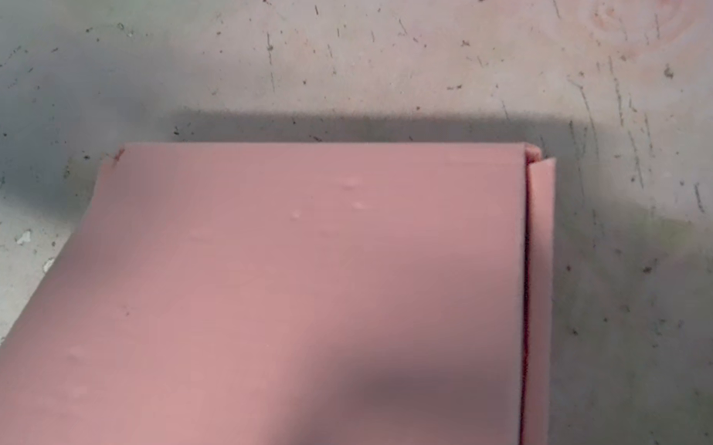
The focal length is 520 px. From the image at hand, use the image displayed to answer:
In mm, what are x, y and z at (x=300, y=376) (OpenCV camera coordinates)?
(-13, 33, 124)

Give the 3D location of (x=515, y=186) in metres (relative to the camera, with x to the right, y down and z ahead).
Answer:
(0.043, -0.009, 0.141)

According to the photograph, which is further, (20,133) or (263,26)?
(20,133)

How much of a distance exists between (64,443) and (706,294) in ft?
0.61

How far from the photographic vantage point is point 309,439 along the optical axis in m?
0.12

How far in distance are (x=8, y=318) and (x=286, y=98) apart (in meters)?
0.16

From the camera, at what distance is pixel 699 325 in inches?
6.44

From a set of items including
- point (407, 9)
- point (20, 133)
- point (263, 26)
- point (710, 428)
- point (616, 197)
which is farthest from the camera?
point (20, 133)

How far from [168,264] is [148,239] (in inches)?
0.54

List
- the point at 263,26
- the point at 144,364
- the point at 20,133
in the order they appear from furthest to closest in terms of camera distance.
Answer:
the point at 20,133 → the point at 263,26 → the point at 144,364

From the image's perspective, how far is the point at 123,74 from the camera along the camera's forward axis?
10.29 inches

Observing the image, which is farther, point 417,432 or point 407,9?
point 407,9

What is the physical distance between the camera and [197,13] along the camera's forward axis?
25.7cm

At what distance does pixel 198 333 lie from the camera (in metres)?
0.14

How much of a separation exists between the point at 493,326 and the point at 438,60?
0.404 ft

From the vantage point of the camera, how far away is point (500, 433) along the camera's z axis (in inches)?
4.28

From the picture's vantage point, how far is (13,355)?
0.15 m

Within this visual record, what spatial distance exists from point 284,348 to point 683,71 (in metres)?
0.16

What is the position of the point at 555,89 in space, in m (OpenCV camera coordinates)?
(0.074, -0.047, 0.194)

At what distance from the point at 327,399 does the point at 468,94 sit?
12.9cm

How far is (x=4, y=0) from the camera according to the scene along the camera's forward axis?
30.8cm

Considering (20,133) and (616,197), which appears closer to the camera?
(616,197)

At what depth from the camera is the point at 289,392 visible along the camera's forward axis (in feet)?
0.40
